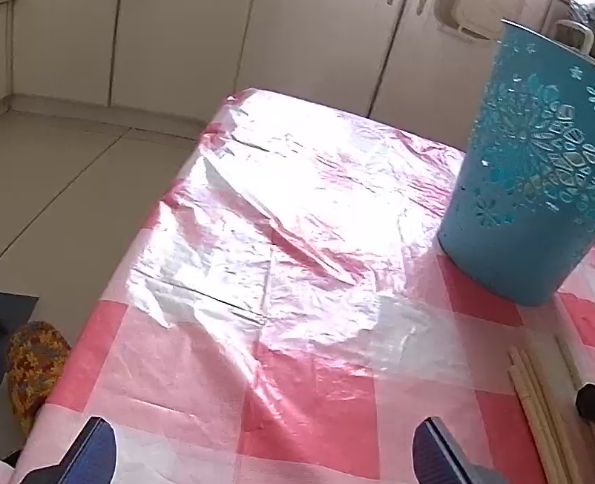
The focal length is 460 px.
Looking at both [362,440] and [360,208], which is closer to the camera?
[362,440]

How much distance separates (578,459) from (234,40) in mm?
1189

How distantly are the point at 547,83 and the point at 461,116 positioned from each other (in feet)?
3.420

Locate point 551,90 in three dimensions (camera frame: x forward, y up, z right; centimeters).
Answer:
(21.1, 8.5, 13.7)

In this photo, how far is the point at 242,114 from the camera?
0.397 m

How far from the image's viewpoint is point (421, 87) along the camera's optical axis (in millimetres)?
1144

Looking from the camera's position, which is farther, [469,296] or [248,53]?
[248,53]

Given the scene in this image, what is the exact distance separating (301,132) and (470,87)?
0.916 m

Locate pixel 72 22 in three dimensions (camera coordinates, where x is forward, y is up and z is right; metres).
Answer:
(1.100, 0.659, -0.626)

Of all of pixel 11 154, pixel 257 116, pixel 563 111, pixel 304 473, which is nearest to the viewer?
pixel 304 473

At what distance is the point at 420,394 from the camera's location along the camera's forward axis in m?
0.191

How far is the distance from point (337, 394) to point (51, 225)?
89.3 cm

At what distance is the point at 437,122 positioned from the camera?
1.190 meters

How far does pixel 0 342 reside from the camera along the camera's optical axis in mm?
522

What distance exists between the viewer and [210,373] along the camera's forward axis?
170 mm

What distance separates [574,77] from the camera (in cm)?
19.8

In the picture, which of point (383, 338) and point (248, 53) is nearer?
point (383, 338)

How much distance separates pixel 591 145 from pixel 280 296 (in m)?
0.188

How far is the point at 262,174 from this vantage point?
31.7 centimetres

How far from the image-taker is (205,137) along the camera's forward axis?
0.341 m

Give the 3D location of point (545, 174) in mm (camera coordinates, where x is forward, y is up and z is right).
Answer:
(230, 42, 140)

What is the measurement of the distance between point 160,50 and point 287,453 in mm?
1236

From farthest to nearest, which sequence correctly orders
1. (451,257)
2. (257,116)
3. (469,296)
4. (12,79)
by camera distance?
(12,79), (257,116), (451,257), (469,296)
